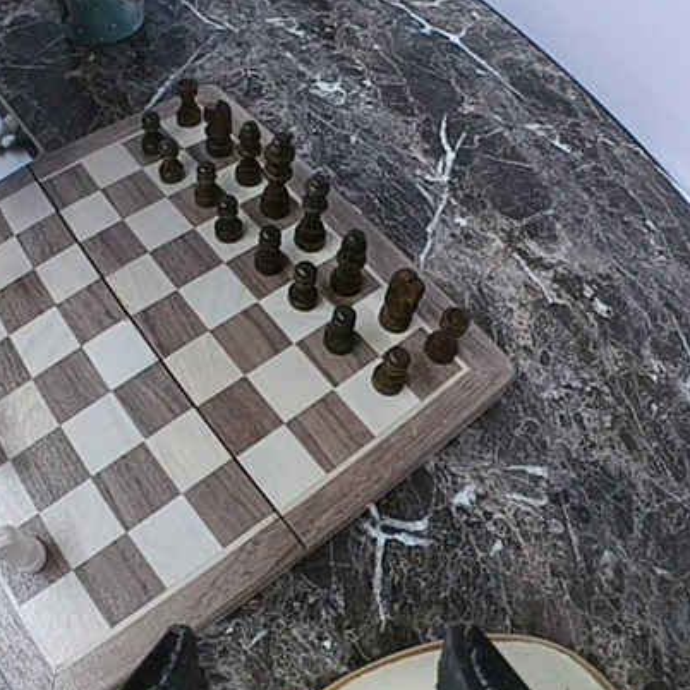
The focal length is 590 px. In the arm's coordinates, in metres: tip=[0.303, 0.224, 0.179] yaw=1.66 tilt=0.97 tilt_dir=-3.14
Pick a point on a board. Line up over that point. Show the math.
Board: pixel (182, 440)
Where the gripper would land: (278, 656)
Offset right in the image ≈ -0.046 m
Offset up in the image ≈ 0.093 m
Image right, in the arm's axes = (cos(yaw), sin(yaw)) = (cos(1.66), sin(1.66)) = (-0.089, 0.996)
Image up, in the arm's axes = (-sin(yaw), cos(yaw)) = (-0.996, -0.089)
Move = offset right × image right + offset up × image up = -0.046 × (-0.089, 0.996) + 0.093 × (-0.996, -0.089) = (-0.089, -0.054) m
Target = tip + move = (0.303, 0.224) + (-0.089, -0.054) = (0.214, 0.170) m
Length of the move = √((-0.089)² + (-0.054)²) = 0.104 m
Lined up to begin with (within 0.02 m)? 0.104 ≥ 0.02, so no
